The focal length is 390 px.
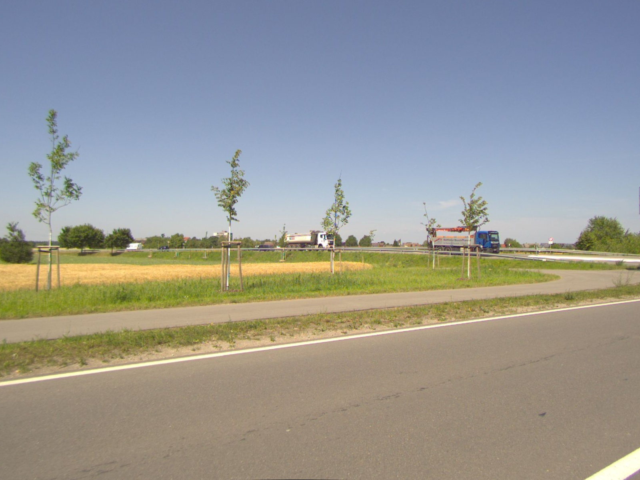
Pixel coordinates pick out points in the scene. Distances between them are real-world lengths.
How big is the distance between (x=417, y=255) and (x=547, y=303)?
39.0 metres

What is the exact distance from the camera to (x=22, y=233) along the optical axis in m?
62.3

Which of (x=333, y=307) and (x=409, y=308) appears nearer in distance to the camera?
(x=409, y=308)

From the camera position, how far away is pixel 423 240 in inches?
2242

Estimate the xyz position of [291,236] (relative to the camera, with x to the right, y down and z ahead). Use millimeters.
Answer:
(-5574, -612, 75455)

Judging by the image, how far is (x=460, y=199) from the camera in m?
21.0

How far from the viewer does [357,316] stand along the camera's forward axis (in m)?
7.76

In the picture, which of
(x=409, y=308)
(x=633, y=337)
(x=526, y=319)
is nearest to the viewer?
(x=633, y=337)

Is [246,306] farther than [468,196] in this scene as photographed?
No

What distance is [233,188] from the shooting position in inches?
525

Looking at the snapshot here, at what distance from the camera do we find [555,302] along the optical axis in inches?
407

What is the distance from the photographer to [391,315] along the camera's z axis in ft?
26.7

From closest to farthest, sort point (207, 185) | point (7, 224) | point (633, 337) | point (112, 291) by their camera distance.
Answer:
point (633, 337)
point (112, 291)
point (207, 185)
point (7, 224)

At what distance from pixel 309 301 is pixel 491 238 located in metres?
44.5

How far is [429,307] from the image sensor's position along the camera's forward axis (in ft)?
30.3

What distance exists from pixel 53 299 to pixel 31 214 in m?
6.06

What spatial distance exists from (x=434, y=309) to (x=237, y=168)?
9.02m

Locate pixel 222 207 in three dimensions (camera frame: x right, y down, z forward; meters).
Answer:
(-3.50, -1.10, 13.93)

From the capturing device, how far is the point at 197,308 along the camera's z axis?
9697 mm

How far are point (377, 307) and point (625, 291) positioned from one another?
8868 mm

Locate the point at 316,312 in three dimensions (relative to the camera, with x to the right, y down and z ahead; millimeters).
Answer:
(-87, 1525, 8663)

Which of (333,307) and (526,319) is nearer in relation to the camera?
(526,319)

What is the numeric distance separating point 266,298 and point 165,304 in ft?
9.50
